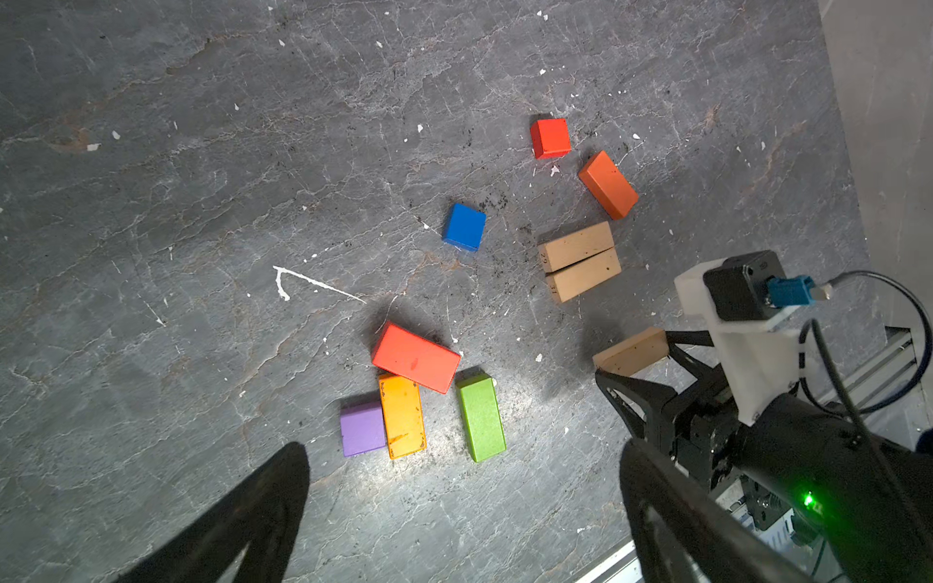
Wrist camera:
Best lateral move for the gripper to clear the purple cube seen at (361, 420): right.
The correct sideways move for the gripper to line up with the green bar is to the right.
